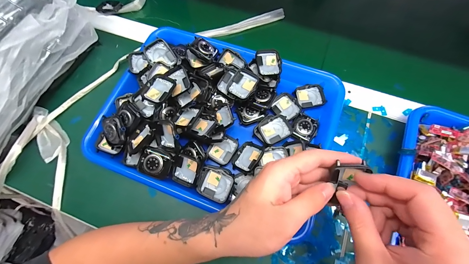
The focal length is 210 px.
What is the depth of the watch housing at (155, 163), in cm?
27.3
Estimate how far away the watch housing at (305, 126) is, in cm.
30.8
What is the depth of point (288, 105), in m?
0.316
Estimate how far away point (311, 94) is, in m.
0.322
